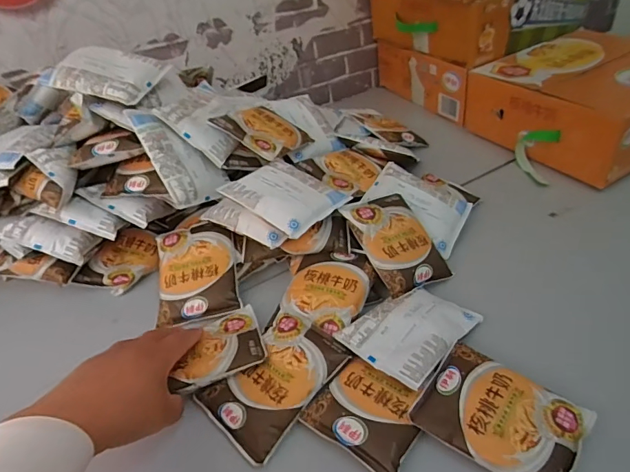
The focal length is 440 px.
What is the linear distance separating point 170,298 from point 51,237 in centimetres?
15.9

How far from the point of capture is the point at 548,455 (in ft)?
1.07

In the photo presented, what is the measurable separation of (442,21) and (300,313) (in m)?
0.58

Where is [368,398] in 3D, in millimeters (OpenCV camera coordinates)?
(48, 144, 389)

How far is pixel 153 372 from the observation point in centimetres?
37.3

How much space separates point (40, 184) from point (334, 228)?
0.34 m

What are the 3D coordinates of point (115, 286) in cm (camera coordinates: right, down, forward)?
(-24.8, 6.3, 57.5)

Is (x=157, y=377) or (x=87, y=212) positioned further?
(x=87, y=212)

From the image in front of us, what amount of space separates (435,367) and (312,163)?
1.006 ft

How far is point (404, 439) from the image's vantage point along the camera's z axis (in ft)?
1.19

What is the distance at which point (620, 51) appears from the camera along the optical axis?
71.8 centimetres

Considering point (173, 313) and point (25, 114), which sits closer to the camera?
point (173, 313)

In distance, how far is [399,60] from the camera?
2.909 feet

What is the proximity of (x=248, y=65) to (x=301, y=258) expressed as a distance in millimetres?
458

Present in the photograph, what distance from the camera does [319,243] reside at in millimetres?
514

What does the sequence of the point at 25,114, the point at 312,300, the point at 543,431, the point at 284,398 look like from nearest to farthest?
the point at 543,431, the point at 284,398, the point at 312,300, the point at 25,114

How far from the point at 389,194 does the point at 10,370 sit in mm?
470

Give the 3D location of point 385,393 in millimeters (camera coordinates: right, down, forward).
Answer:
(64, 141, 389)

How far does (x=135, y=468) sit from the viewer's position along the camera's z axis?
39.8 cm

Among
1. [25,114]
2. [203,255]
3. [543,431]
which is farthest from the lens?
[25,114]

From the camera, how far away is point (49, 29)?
2.175 ft

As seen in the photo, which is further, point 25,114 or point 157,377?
point 25,114

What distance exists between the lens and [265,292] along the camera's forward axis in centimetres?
55.0
